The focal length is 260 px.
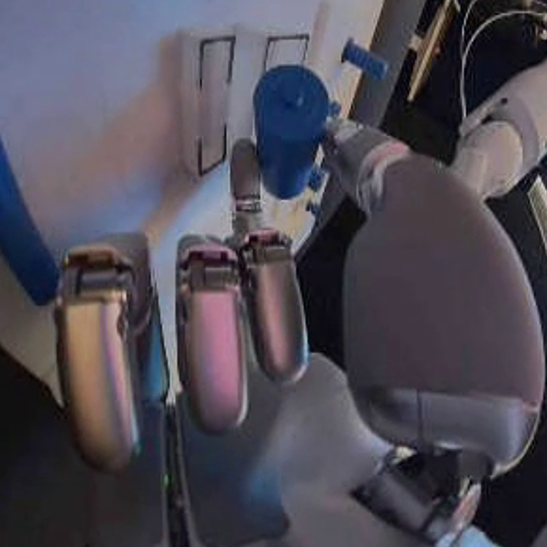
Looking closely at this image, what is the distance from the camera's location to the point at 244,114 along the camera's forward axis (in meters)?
0.12

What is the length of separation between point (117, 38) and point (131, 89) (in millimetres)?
17

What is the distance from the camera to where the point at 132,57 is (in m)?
0.07

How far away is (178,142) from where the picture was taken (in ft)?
0.37

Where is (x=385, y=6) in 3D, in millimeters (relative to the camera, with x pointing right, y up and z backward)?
(139, 269, -222)

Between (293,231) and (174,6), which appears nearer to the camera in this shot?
(174,6)

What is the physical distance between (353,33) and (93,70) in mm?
235

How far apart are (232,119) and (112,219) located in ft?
0.23

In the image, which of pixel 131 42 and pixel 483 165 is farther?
pixel 483 165

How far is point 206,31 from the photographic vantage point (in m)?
0.09

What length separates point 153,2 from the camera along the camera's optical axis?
63mm

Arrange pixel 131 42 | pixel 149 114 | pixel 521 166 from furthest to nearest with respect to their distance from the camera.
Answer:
pixel 521 166, pixel 149 114, pixel 131 42

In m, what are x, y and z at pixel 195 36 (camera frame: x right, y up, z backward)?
(-0.036, 0.077, -0.083)

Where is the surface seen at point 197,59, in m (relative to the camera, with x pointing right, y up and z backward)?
(-0.033, 0.067, -0.084)

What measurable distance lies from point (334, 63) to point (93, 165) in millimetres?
208

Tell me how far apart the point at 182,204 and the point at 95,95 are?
0.07m

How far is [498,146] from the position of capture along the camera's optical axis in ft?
0.74

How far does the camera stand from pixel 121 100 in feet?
0.25

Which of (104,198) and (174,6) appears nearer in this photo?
(174,6)

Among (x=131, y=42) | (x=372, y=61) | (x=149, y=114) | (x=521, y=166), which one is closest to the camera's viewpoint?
(x=131, y=42)

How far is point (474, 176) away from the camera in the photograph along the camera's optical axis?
243 mm

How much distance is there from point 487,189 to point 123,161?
1.264 ft

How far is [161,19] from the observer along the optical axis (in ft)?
0.23
